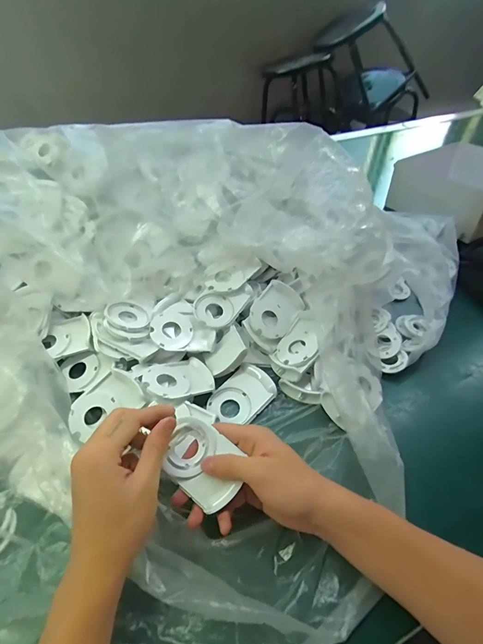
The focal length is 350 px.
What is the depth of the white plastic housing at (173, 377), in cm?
41.4
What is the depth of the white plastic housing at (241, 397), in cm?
42.2
